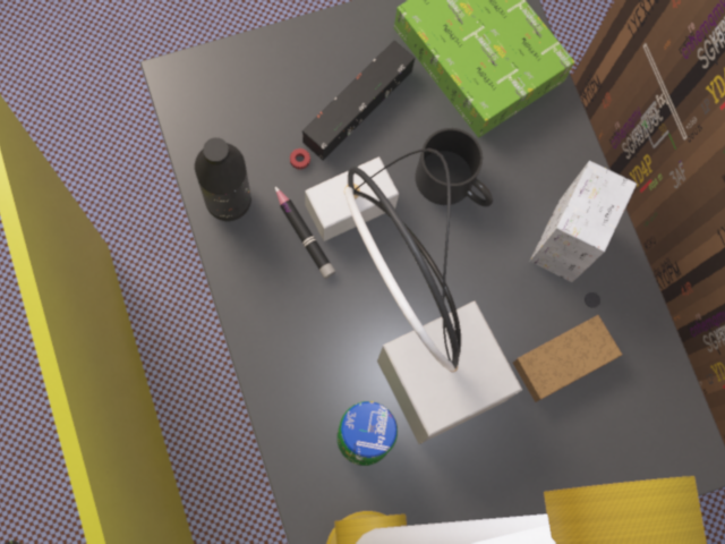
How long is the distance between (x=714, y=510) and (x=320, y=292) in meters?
1.160

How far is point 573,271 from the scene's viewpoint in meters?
1.342

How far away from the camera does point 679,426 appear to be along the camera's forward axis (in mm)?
1343

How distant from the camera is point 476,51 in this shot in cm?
139.3

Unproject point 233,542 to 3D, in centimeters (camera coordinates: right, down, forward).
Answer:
(-25.7, 54.0, 203.4)

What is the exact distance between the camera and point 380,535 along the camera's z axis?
102.0 centimetres

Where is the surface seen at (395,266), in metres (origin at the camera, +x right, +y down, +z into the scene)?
(0.045, -0.007, 1.377)

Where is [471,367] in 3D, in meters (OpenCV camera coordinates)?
(0.131, 0.115, 1.226)

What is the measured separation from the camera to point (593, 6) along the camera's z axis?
2367 mm

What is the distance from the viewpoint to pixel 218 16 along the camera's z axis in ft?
7.596

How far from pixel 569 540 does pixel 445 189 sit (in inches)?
33.40

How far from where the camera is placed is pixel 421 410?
121.0cm

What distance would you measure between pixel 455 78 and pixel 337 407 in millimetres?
468

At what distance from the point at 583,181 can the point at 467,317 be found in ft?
0.718

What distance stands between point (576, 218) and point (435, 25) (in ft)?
1.158

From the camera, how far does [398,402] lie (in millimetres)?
1327

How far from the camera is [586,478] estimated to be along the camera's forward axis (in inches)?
51.99

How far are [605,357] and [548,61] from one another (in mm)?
407
